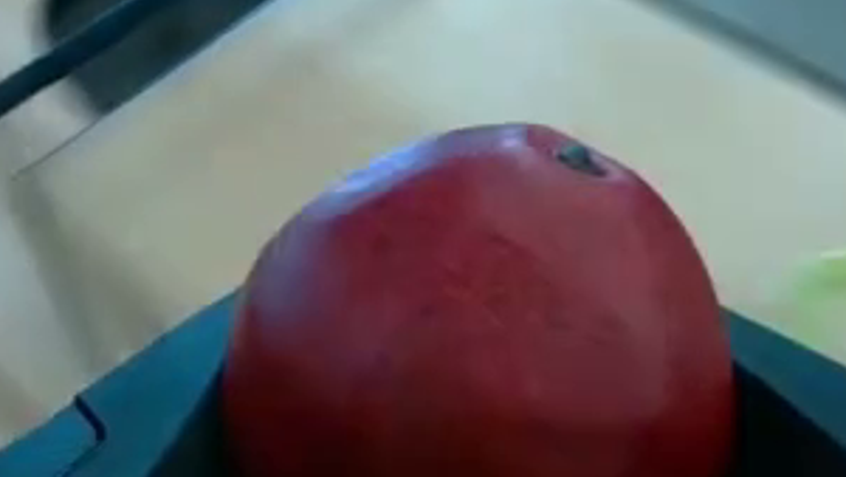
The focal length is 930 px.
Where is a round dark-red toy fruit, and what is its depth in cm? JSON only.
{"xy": [477, 373], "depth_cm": 7.0}
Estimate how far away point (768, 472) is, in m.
0.076
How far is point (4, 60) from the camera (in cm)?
51.7
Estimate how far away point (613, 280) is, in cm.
7.4
